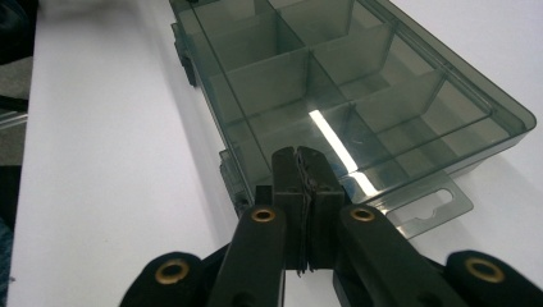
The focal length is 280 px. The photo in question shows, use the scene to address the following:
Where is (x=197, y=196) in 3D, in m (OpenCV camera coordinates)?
(-0.043, 0.025, 0.165)

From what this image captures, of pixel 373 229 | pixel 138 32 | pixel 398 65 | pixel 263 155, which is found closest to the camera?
pixel 373 229

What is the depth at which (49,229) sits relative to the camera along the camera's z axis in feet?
0.521

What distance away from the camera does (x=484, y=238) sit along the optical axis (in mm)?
144

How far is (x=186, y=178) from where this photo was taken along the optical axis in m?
0.172

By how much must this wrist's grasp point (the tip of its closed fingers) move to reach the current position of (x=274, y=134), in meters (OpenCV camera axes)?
(-0.007, -0.017, 0.011)

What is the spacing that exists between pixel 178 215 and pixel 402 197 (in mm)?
118

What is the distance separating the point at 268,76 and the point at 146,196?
0.104 m

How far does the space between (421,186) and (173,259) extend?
0.106 meters

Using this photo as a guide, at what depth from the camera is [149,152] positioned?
0.604 ft

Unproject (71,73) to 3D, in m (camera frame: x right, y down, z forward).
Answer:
(-0.167, -0.068, 0.232)

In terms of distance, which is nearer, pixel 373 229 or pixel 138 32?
pixel 373 229

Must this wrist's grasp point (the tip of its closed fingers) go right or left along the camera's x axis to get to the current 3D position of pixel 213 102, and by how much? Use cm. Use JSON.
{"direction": "left", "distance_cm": 4.0}

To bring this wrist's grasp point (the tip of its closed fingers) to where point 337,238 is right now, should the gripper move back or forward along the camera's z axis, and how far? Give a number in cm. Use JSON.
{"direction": "back", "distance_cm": 3.6}

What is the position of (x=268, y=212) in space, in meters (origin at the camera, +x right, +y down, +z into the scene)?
(-0.001, 0.016, 0.075)

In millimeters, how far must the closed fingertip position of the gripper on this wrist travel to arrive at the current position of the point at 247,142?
29

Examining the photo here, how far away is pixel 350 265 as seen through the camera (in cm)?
6.8

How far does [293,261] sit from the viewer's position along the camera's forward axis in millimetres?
80

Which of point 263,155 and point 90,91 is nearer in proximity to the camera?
point 263,155

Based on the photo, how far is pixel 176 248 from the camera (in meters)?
0.150

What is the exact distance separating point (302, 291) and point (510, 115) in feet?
0.422

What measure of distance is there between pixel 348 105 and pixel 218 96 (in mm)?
71

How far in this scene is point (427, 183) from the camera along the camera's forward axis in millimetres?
121

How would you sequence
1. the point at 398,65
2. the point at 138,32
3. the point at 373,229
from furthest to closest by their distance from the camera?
the point at 138,32, the point at 398,65, the point at 373,229

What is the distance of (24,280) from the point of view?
0.474 ft

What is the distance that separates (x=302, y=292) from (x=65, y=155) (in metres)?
0.175

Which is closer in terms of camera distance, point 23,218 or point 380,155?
point 380,155
